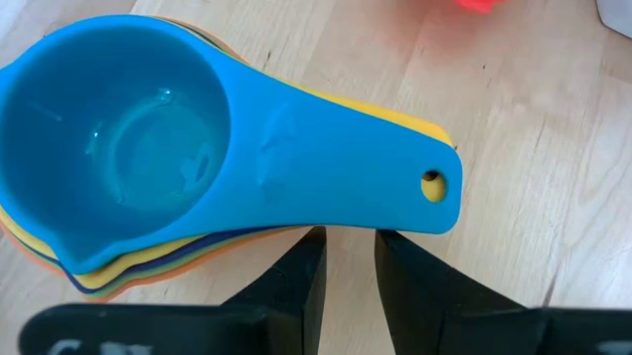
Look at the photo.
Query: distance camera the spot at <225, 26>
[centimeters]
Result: 16.8 cm.
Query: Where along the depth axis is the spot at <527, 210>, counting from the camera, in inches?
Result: I'd estimate 6.3 in.
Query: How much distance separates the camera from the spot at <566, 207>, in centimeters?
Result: Roughly 16.0 cm.
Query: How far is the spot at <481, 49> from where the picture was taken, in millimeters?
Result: The camera is 173 mm from the spot at <481, 49>.
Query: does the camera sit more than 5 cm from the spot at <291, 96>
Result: Yes.
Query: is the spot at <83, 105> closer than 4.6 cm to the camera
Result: No.
